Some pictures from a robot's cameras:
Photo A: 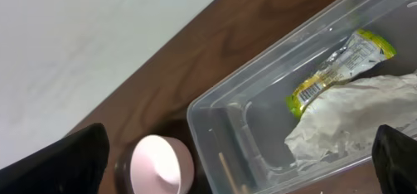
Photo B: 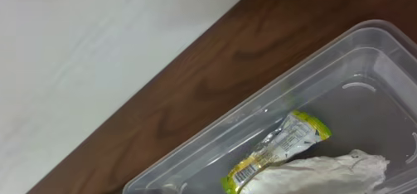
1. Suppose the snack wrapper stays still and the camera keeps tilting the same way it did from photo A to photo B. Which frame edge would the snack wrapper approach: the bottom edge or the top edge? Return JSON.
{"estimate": "the bottom edge"}
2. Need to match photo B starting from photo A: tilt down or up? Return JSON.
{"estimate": "up"}
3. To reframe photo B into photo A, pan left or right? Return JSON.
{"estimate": "left"}
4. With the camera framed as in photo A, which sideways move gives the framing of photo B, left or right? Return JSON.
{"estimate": "right"}
